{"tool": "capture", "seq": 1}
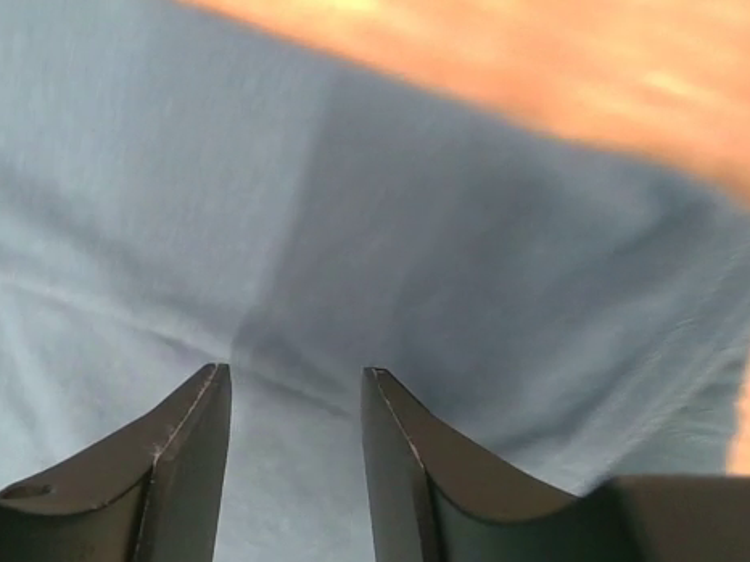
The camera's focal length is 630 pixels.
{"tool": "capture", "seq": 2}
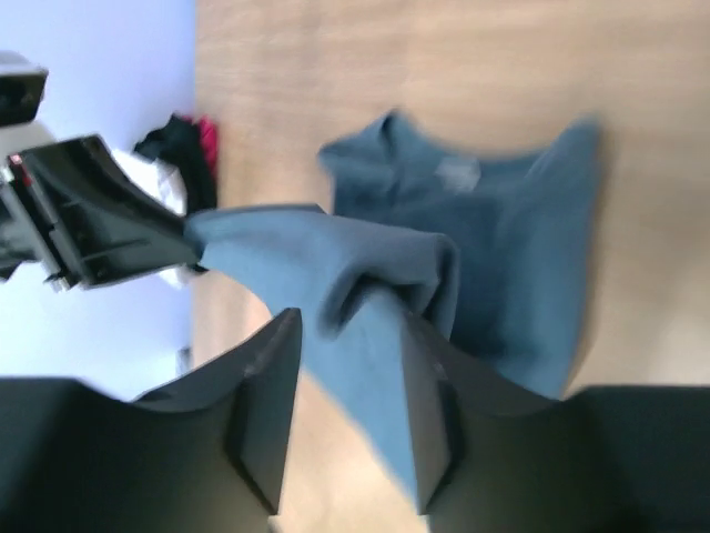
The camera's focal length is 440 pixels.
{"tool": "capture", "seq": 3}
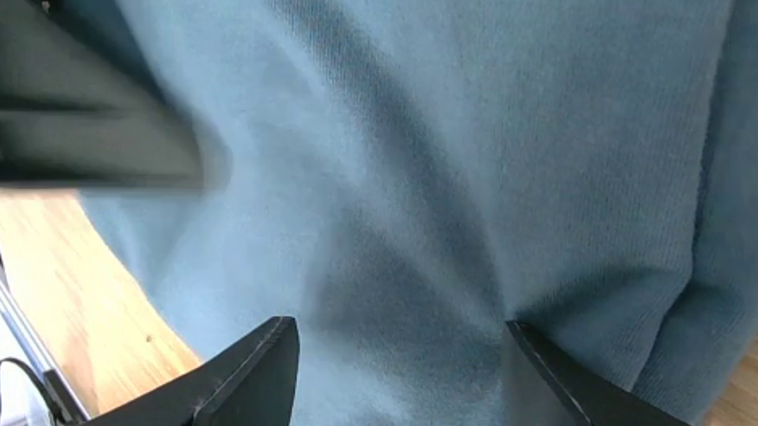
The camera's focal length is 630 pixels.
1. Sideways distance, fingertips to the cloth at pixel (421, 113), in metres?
0.006 right
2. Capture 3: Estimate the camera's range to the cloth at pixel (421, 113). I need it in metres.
0.146
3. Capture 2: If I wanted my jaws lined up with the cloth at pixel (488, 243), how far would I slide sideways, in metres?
0.076 right
